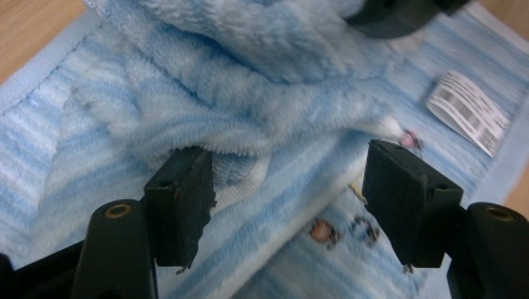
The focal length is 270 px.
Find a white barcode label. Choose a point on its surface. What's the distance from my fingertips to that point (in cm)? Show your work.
Where the fingertips would meet: pixel (287, 167), depth ≈ 11.4 cm
White barcode label: pixel (467, 111), depth ≈ 14.1 cm
Ahead = object depth - fingertip depth = 14.1 - 11.4 = 2.7 cm
Right of the fingertips ≈ 9.7 cm
Down from the fingertips ≈ -2.8 cm
Total distance = sqrt(ahead^2 + right^2 + down^2) = sqrt(2.7^2 + 9.7^2 + (-2.8)^2) = 10.5 cm
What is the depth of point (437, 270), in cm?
11.1
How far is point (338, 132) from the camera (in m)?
0.115
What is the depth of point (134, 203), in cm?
6.3
